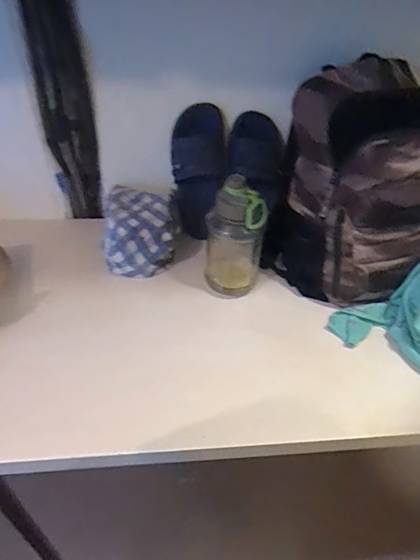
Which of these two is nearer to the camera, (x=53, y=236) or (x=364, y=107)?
(x=364, y=107)

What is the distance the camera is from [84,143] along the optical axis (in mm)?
936

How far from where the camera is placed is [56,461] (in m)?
0.584

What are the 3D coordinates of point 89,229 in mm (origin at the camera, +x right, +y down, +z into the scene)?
(-297, -124, 1002)

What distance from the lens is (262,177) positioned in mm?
930

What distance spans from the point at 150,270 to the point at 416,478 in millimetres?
1133

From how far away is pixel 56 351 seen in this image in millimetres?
762

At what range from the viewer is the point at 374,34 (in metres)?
0.813

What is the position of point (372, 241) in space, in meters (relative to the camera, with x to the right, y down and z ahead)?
(0.295, -0.070, 0.733)

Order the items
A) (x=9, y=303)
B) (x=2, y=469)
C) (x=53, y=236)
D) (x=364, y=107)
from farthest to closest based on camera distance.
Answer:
(x=53, y=236) > (x=9, y=303) > (x=364, y=107) > (x=2, y=469)

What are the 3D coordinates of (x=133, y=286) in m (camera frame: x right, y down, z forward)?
(-0.162, 0.015, 0.863)

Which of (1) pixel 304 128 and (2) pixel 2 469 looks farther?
(1) pixel 304 128

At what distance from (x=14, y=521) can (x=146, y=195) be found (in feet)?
2.290

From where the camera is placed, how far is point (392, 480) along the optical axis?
4.298 feet

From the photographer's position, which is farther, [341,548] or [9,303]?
[341,548]

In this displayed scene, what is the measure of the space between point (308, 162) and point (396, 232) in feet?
0.674

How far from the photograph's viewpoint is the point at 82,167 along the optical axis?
94.9cm

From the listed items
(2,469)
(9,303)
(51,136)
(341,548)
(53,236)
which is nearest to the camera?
(2,469)

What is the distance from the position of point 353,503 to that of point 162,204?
3.876 feet

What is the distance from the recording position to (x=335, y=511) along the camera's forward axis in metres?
1.353

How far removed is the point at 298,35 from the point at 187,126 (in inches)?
11.84

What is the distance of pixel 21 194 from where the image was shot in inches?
38.76

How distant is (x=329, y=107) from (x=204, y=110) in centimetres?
30.6
